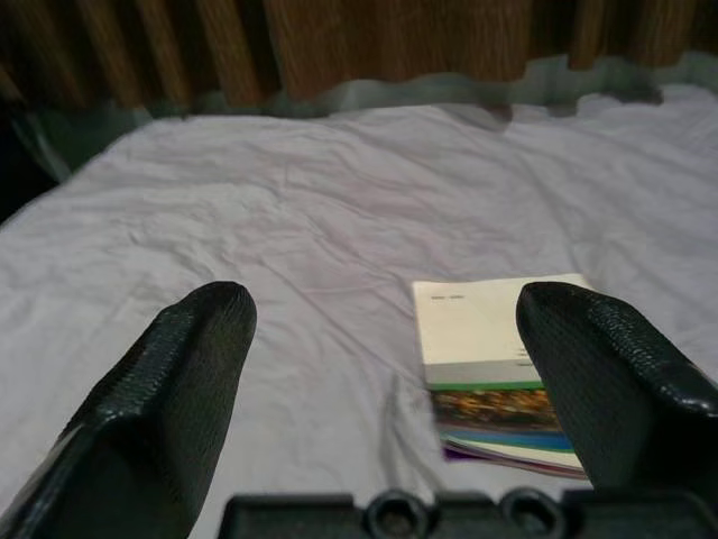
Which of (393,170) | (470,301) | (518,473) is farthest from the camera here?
(393,170)

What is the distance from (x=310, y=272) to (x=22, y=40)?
91.6 centimetres

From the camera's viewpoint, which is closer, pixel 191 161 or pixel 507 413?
pixel 507 413

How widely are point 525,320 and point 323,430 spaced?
30.5cm

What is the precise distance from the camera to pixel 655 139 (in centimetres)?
75.6

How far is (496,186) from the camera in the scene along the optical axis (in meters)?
0.696

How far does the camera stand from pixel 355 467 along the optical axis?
1.126ft

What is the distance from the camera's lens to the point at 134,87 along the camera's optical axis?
97.0 cm

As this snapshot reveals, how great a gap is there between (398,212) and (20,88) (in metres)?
1.000

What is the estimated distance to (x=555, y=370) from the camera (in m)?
0.087

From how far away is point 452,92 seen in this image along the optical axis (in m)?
0.944

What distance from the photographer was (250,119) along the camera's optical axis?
0.972 meters

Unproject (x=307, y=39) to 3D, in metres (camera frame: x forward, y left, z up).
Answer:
(0.878, 0.101, 0.442)

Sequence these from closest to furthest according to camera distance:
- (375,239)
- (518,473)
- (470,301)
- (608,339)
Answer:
(608,339)
(518,473)
(470,301)
(375,239)

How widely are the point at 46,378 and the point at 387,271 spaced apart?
0.378 metres

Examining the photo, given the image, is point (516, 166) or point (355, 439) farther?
point (516, 166)

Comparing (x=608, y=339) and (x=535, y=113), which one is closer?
(x=608, y=339)

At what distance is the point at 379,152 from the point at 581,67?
0.394m

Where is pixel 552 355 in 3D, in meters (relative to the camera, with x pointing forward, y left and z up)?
(0.089, -0.038, -0.017)

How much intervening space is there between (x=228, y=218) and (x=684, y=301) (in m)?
0.585

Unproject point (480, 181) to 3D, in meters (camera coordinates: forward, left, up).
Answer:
(0.715, -0.190, 0.135)

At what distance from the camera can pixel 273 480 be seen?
0.345m

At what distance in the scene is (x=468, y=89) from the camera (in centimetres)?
93.5
